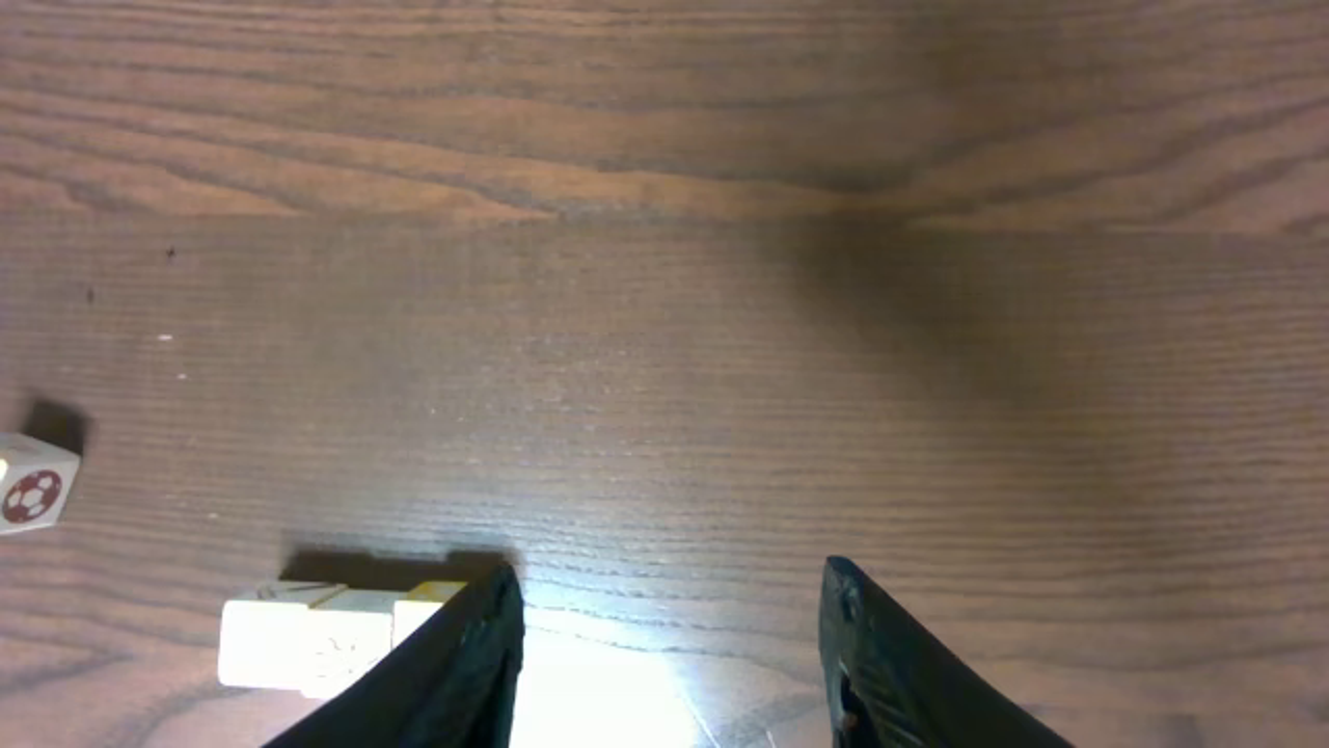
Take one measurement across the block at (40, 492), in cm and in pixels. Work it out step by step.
True size: about 3.3 cm
Endpoints: (40, 441), (40, 526)
Size in the image = 526 - 441 = 85 px
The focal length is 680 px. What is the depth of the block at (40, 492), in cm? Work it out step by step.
Depth = focal length * true size / size in the image = 680 * 3.3 / 85 = 26.4 cm
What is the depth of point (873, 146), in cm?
26.7
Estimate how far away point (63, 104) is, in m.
0.284
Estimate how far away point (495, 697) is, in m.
0.082
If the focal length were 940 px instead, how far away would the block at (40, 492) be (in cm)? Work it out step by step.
Depth = focal length * true size / size in the image = 940 * 3.3 / 85 = 36.5 cm
